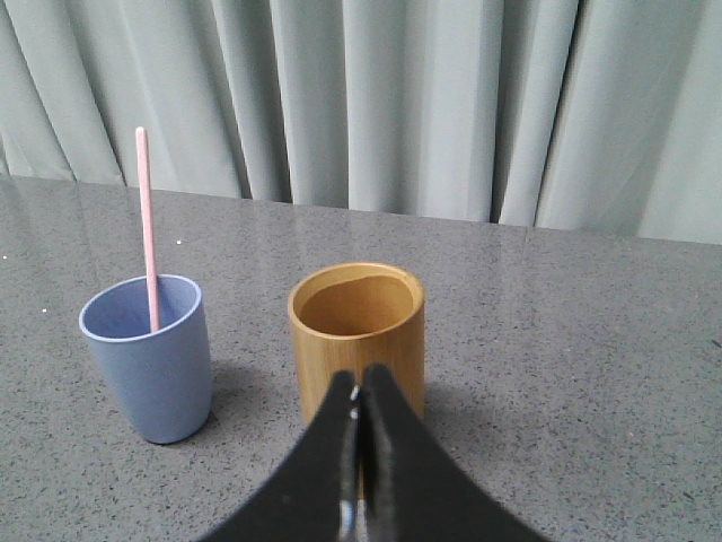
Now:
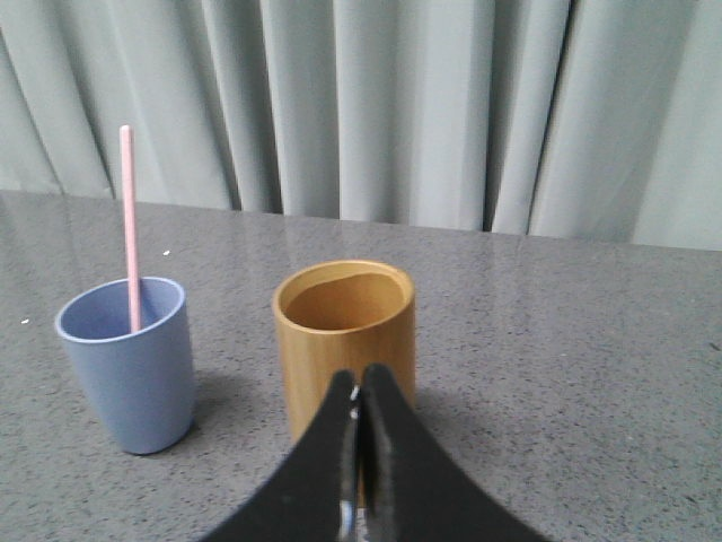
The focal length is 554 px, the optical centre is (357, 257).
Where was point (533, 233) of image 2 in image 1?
[540, 224]
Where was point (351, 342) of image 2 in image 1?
[363, 347]
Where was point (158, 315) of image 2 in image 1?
[176, 314]
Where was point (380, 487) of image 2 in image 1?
on the gripper
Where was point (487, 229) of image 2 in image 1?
[495, 220]
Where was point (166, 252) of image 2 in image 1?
[178, 241]
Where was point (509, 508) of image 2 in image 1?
[513, 502]
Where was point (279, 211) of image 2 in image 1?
[288, 200]
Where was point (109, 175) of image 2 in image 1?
[121, 163]
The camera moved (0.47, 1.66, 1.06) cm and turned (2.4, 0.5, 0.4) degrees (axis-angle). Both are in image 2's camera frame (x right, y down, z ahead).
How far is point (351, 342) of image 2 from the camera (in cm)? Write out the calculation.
Same point in image 1: (363, 347)
Lens distortion: small
Corrected for the turn = (363, 347) rotated by (-2.4, -0.5, -0.4) degrees = (359, 371)
Shift in y = 371 - 342 = 29 px
Pixels from centre = 371 - 257 = 114 px
Depth = (focal length × move down - pixels from centre × move ahead) / shift = (554 × 1.66 - 114 × 1.06) / 29 = (919.64 - 120.84) / 29 = 798.8 / 29 = 27.5 cm
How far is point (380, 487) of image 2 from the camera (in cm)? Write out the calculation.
Same point in image 1: it moves with the camera, so can't triangulate
Depth ≈ 7.8 cm
